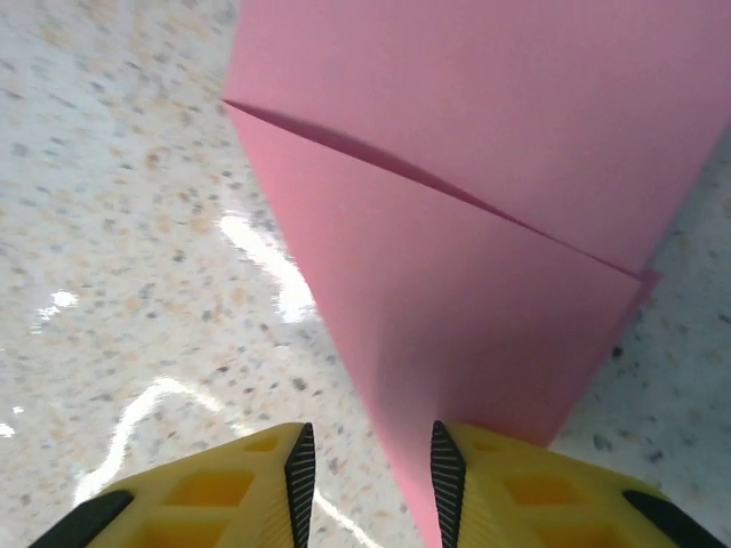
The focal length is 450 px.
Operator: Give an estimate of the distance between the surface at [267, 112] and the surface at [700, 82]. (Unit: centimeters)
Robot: 8.2
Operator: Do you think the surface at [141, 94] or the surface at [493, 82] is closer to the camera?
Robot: surface at [493, 82]
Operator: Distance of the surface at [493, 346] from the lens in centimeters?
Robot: 9.6
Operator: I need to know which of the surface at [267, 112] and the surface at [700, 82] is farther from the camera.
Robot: surface at [267, 112]
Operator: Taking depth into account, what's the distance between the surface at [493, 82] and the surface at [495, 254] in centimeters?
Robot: 3.3
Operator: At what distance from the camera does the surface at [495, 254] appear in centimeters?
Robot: 9.1
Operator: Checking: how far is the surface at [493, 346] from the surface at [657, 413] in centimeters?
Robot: 3.4
